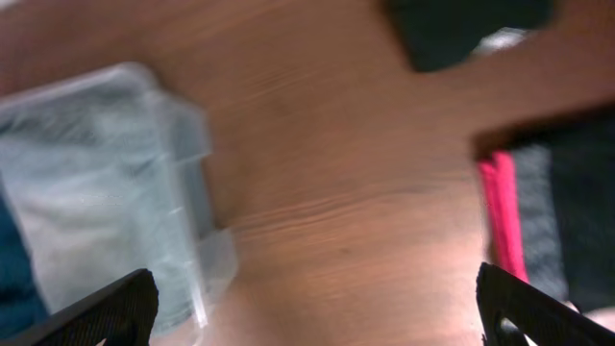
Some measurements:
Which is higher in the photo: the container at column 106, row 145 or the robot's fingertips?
The container at column 106, row 145 is higher in the photo.
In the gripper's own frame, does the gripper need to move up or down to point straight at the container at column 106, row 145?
Move the gripper down.
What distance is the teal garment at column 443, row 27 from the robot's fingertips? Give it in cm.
Roughly 34.3 cm.
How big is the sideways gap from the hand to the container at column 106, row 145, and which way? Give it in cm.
Roughly 18.3 cm to the left.
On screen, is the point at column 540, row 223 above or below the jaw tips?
The point at column 540, row 223 appears above the jaw tips in the 2D image.
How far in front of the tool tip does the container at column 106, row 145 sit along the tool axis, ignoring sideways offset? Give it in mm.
Looks like 195 mm.
